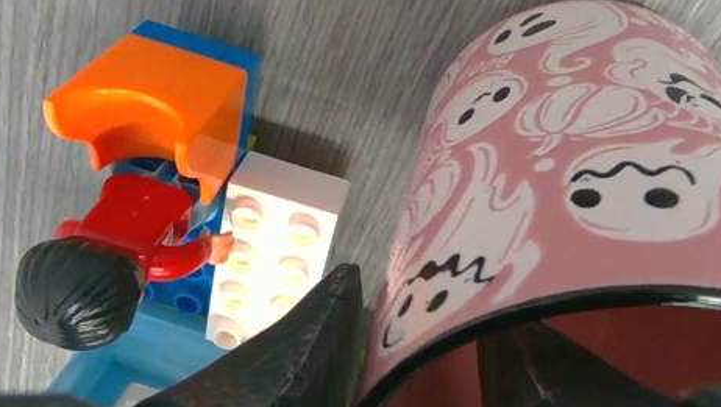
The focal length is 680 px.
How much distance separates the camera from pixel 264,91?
20.5cm
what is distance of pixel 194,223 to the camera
18.8cm
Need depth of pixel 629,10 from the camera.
15.9cm
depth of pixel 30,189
24.4cm
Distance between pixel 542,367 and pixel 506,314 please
1.1cm
